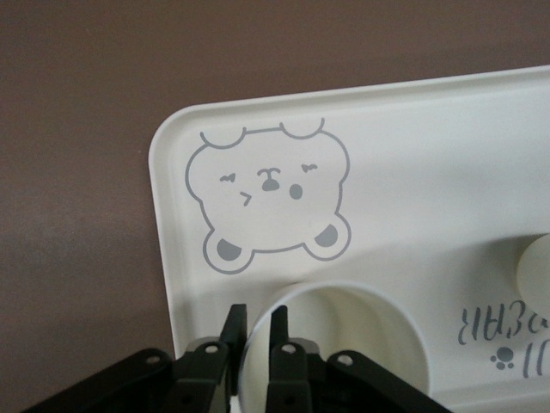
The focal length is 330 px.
Find the bear drawing and give the pixel.
[270, 195]
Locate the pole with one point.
not found
how far is it the surface at [441, 385] to the surface at [245, 389]
In centimeters, please. Round it. Write numbers in words.
fifteen centimetres
How far away from the viewer does the surface at [21, 212] sit, in centimeters? Round it. Write numbers in words.
twenty-one centimetres
